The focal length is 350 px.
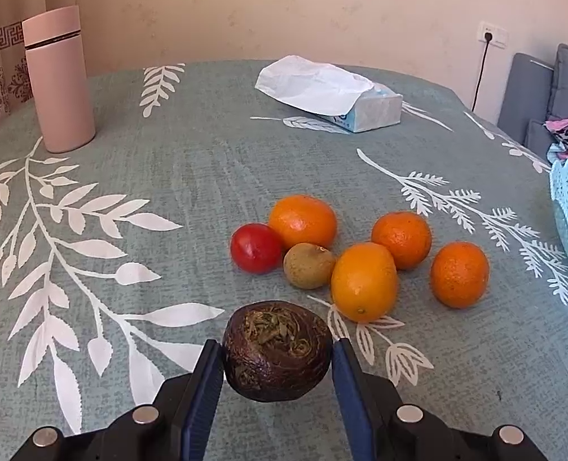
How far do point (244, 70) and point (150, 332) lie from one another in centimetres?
44.5

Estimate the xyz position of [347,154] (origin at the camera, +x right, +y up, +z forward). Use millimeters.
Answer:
(61, 74, 328)

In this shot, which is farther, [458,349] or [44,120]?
[44,120]

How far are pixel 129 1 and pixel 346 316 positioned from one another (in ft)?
3.60

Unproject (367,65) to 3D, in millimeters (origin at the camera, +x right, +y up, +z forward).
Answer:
(300, 598, 1129)

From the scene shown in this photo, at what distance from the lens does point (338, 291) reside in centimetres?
17.0

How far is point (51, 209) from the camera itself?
0.23 meters

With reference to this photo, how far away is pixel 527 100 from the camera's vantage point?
1.22 meters

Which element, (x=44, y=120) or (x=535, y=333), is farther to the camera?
(x=44, y=120)

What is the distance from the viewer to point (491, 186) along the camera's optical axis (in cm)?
32.2

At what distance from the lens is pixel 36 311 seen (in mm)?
162

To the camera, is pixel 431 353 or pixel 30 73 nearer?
pixel 431 353

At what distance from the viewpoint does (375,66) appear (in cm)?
113.4

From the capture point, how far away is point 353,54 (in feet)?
3.59

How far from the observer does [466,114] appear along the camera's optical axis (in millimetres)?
498

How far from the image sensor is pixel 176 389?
85 millimetres

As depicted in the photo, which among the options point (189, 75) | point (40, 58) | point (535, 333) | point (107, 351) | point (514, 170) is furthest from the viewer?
point (189, 75)

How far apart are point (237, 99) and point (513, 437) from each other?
447 millimetres

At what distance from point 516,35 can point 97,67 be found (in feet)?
5.54

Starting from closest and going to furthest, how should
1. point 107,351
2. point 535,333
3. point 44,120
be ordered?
point 107,351
point 535,333
point 44,120

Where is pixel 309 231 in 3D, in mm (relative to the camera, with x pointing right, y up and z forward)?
(15, 0, 204)

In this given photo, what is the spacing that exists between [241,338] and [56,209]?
21.6cm

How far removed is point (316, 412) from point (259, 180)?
19.2 cm
